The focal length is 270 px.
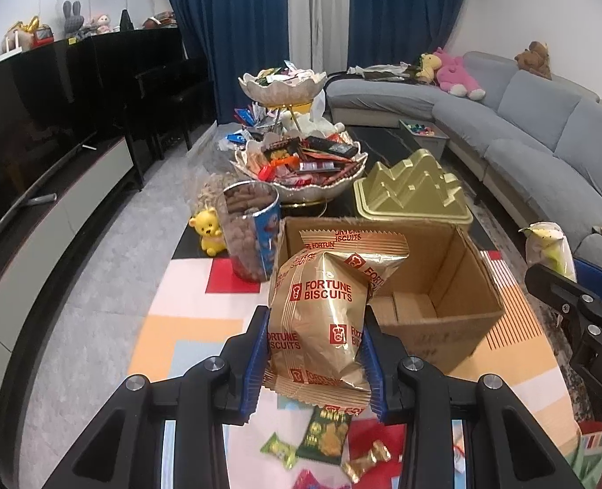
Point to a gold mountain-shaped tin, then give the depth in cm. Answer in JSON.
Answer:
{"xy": [409, 191], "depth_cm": 39.4}

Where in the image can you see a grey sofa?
[560,142]

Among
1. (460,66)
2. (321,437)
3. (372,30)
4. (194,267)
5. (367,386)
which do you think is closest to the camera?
(367,386)

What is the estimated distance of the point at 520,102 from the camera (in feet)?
4.06

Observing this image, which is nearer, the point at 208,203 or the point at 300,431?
the point at 300,431

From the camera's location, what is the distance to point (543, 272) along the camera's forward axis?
10.4cm

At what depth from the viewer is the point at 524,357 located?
0.30 meters

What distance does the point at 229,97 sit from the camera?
2.22m

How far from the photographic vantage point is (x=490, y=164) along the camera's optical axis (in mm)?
1067

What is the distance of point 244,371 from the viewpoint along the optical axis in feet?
0.24

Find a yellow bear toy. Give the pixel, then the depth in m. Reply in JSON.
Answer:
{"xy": [208, 231], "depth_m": 0.470}

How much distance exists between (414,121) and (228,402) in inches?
79.56

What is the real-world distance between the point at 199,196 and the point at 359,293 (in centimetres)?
46.8

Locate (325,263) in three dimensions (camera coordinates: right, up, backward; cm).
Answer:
(0.9, -0.7, -10.0)

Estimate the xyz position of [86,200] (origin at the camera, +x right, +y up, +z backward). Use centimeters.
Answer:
(-105.8, 21.2, -102.1)

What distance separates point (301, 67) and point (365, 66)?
60.0 cm

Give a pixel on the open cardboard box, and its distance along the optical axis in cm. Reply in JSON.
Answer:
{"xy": [458, 324], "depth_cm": 20.8}

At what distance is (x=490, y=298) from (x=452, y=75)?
90.94 inches

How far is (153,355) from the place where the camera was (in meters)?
0.35

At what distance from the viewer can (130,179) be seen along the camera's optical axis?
1406 mm

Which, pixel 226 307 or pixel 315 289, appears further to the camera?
pixel 226 307
